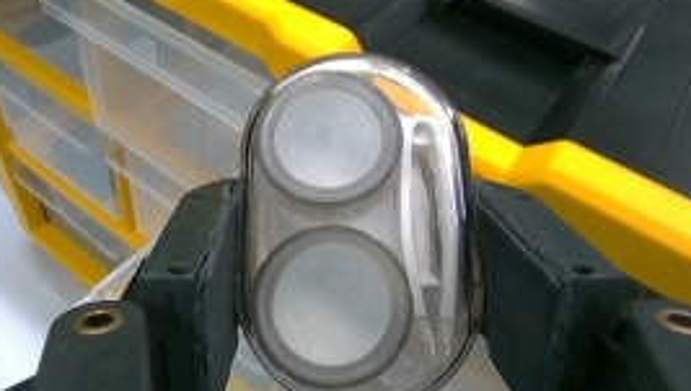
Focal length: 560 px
Estimate the distance that separates the surface at x=562, y=84 and the surface at x=498, y=47.

around 2.4 centimetres

Estimate the distance that separates the surface at x=337, y=76 and the surface at x=16, y=115.

around 31.3 centimetres

Estimate the distance that separates the surface at x=78, y=216 and the surface at x=684, y=379.

around 36.4 centimetres

Okay, the surface at x=78, y=216 versus the surface at x=153, y=34: which one's closer to the camera?

the surface at x=153, y=34

i need the depth for the surface at x=16, y=115

around 33.4 centimetres

Verify: the surface at x=684, y=379 has smaller depth from the camera than the surface at x=562, y=84.

yes

Give me the range from the camera to the surface at x=337, y=76.

around 9.8 centimetres

